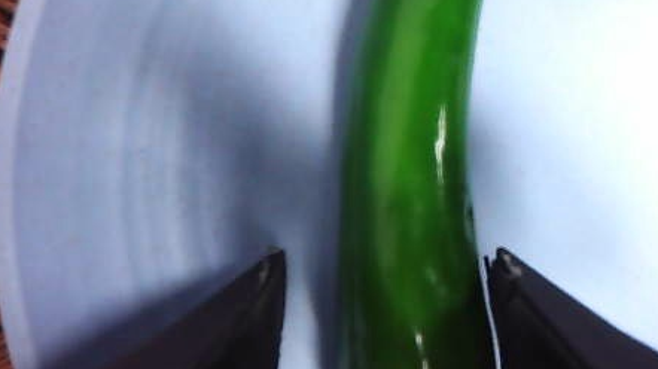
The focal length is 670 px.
Give me the side offset to the pepper at x=416, y=197, measured from the fingertips. No need to be exact. Say it as you would aloud. -> Right four millimetres.
How far to go forward till I'm level with the pepper at x=416, y=197? No need to be exact. Say it as you would aloud. -> Ten millimetres.
